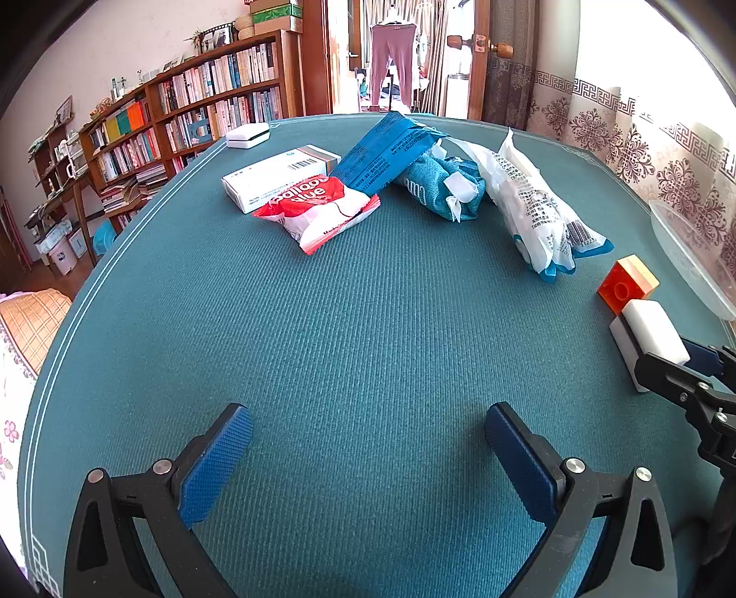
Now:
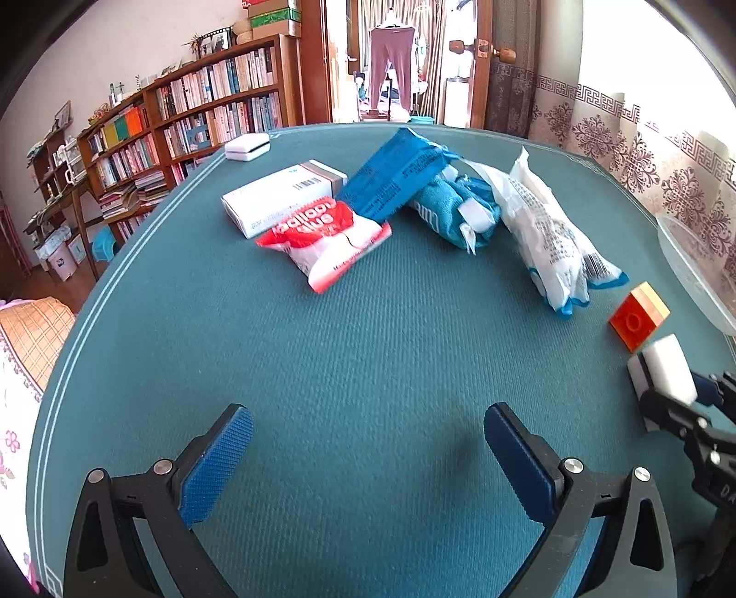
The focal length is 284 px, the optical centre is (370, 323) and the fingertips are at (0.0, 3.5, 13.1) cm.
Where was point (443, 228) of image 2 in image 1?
[429, 200]
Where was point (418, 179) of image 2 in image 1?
[406, 156]
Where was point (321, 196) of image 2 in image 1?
[316, 174]
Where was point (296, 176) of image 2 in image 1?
[293, 158]
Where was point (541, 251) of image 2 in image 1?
[524, 218]
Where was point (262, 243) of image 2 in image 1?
[259, 214]
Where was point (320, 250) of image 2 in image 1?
[312, 217]
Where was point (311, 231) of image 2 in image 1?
[303, 201]
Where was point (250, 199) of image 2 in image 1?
[248, 178]
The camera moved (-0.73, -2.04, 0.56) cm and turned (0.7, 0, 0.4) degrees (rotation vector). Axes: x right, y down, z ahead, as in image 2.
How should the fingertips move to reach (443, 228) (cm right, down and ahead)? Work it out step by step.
In image 1: (429, 200)
Lens distortion: too large to triangulate
Estimated depth ≈ 17.7 cm
Right of the camera ≈ 4.8 cm
Down from the camera ≈ -6.3 cm
From the fingertips = (right, down, depth) − fingertips = (4.8, -6.3, 17.7) − (0.0, 3.5, 13.1) = (4.8, -9.8, 4.6) cm
Between the fingers? no
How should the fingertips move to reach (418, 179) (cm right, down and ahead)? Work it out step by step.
In image 1: (406, 156)
Lens distortion: too large to triangulate
Estimated depth ≈ 17.7 cm
Right of the camera ≈ 3.3 cm
Down from the camera ≈ -10.0 cm
From the fingertips = (right, down, depth) − fingertips = (3.3, -10.0, 17.7) − (0.0, 3.5, 13.1) = (3.3, -13.5, 4.6) cm
Between the fingers? no
